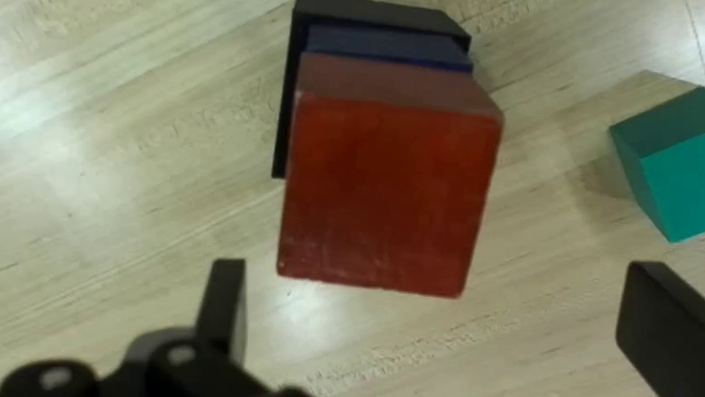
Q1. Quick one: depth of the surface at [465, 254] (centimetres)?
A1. About 17.3 centimetres.

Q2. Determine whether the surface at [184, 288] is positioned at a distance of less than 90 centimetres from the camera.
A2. Yes.

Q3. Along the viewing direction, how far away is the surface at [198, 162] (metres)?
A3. About 0.344 metres.

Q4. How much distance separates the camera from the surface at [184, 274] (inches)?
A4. About 14.5 inches.

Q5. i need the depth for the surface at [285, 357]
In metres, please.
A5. About 0.389 metres.

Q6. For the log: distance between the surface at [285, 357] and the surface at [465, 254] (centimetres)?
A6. About 23.8 centimetres.

